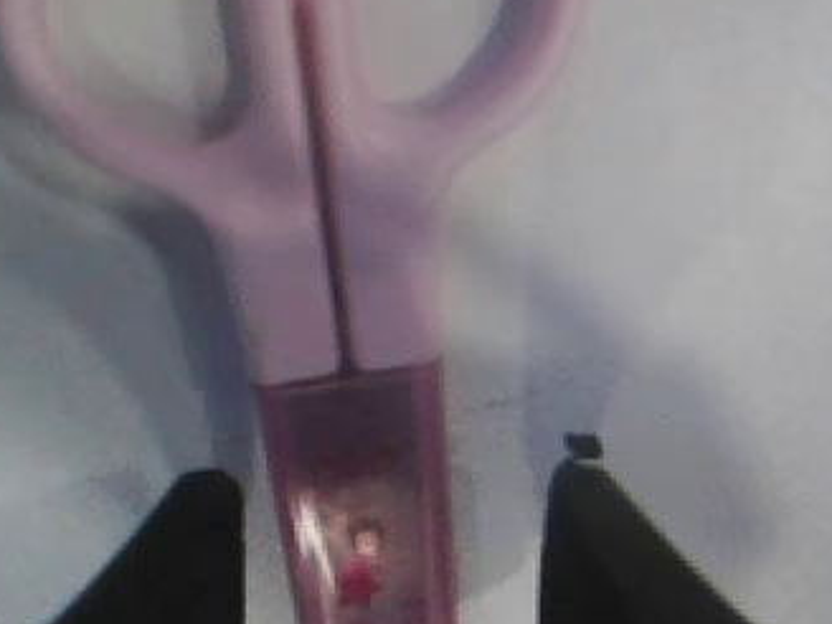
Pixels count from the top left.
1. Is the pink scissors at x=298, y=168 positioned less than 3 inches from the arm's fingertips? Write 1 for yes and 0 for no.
1
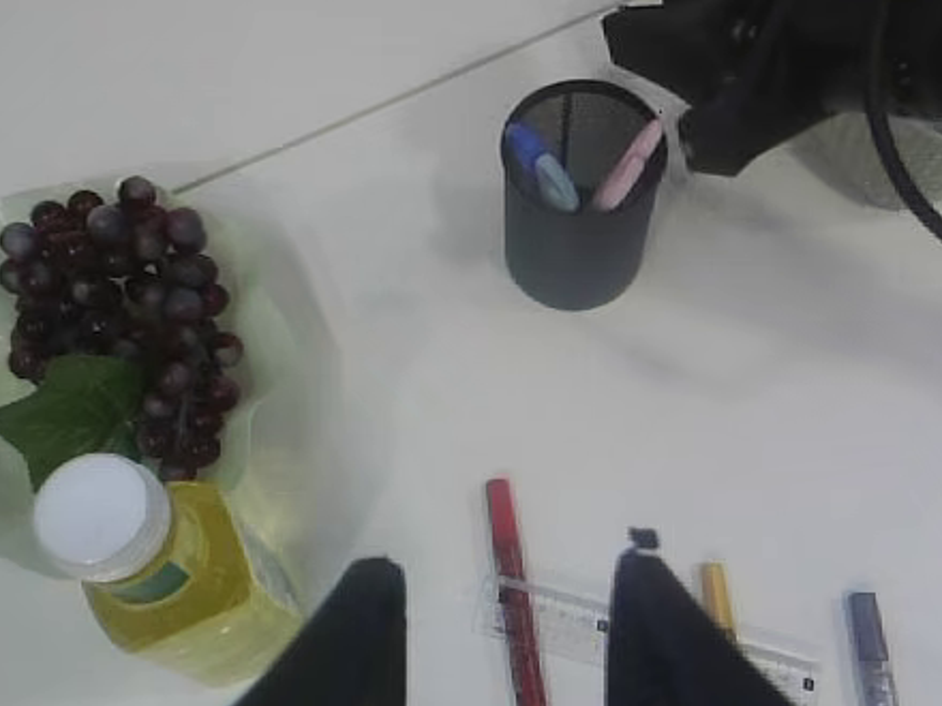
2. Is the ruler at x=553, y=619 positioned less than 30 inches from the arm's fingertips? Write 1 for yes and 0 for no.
1
